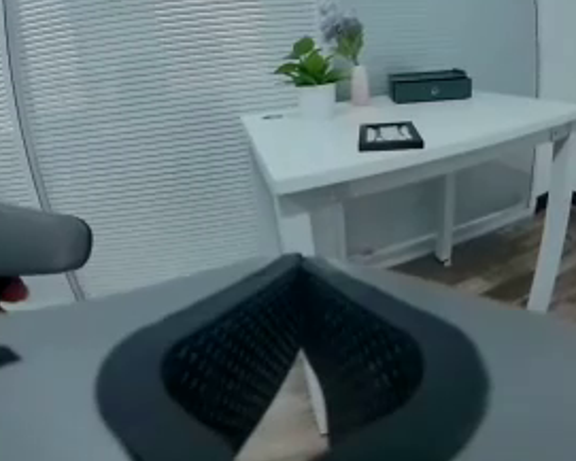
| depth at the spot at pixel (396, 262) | 1.378 meters |
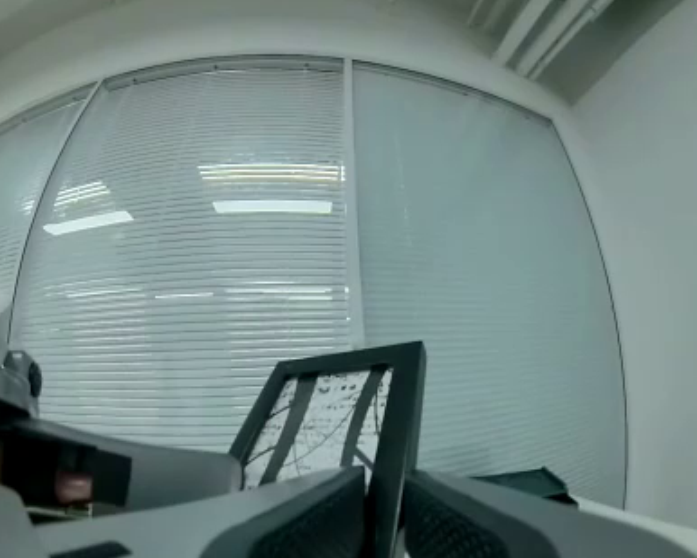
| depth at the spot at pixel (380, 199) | 0.803 meters |
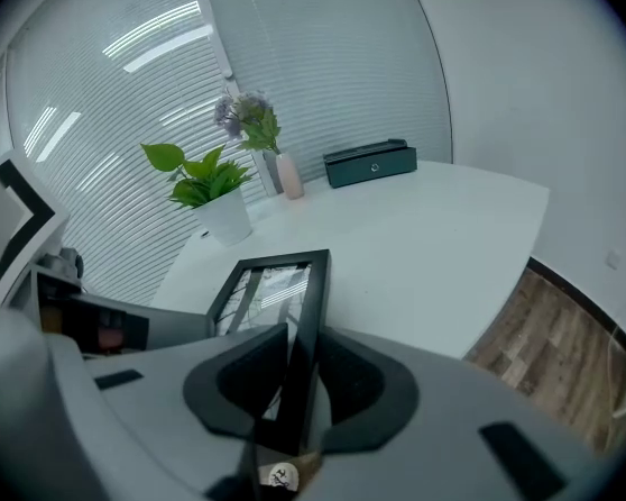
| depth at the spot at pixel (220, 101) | 0.245 meters |
